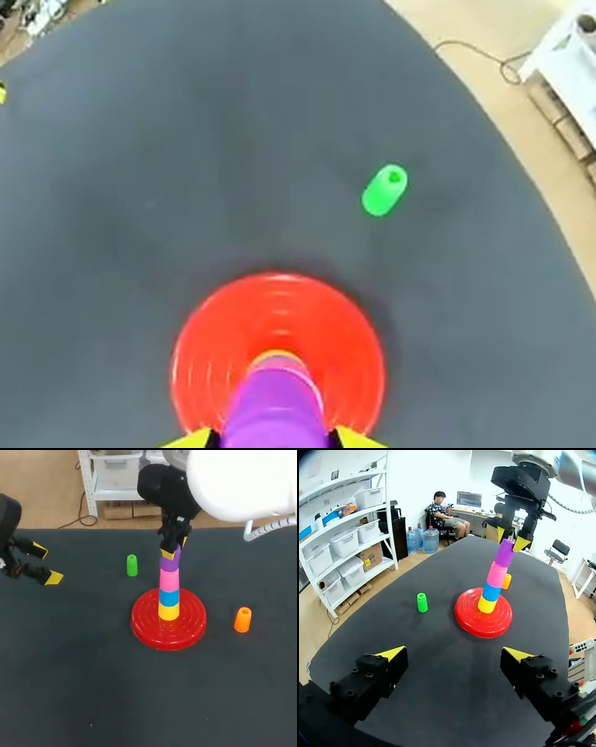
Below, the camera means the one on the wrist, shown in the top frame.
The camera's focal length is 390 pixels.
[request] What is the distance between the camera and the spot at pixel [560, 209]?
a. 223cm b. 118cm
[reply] b
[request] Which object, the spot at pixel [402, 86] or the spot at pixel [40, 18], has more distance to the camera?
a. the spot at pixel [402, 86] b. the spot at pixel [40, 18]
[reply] b
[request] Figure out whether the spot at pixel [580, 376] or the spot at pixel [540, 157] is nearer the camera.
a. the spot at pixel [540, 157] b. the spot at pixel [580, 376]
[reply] b
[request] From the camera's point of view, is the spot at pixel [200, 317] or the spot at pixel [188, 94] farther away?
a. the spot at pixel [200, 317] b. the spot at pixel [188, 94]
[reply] b
